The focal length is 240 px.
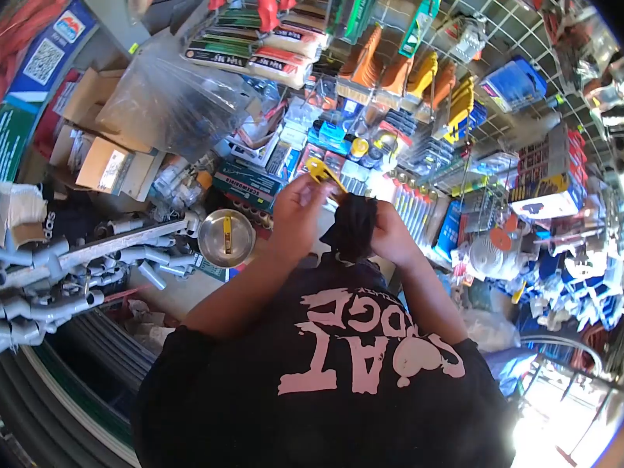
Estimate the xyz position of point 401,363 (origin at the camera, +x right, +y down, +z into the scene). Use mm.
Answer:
(99, 142, 222)

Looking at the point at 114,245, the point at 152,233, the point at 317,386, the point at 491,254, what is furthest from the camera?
the point at 491,254

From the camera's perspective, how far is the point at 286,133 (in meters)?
1.024

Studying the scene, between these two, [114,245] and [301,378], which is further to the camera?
[114,245]

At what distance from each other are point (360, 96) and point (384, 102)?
0.226ft

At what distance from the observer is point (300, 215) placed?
13.18 inches

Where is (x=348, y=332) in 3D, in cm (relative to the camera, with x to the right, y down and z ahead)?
(4.4, 11.6, 26.4)

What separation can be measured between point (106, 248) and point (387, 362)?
69.8cm

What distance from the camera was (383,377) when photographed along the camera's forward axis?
208mm

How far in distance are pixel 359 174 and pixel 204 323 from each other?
916 millimetres

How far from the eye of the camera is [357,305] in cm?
32.7

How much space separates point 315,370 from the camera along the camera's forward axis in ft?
0.662

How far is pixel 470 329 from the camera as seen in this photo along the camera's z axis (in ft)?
3.623

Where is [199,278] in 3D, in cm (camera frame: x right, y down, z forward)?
(-80.9, 32.9, 158.3)

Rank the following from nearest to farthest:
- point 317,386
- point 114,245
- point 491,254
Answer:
point 317,386
point 114,245
point 491,254

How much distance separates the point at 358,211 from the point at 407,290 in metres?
0.162

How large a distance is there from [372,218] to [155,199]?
0.999 meters

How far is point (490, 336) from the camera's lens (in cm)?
107.2

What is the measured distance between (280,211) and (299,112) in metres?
0.644

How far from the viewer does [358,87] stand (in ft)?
1.602

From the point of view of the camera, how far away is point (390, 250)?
0.350 m

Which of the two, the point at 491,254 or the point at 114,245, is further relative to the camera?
the point at 491,254

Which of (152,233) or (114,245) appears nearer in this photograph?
(114,245)
